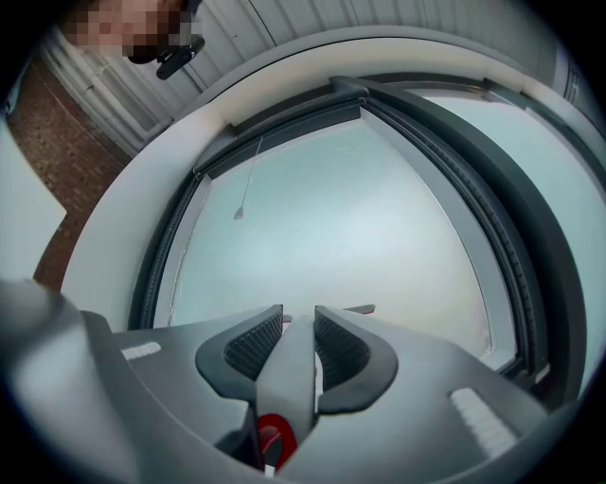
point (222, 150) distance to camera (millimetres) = 544
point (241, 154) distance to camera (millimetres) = 555
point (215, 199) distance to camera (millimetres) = 552
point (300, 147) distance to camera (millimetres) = 490
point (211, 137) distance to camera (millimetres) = 821
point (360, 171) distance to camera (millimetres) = 324
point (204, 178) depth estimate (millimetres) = 619
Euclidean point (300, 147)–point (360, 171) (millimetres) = 284
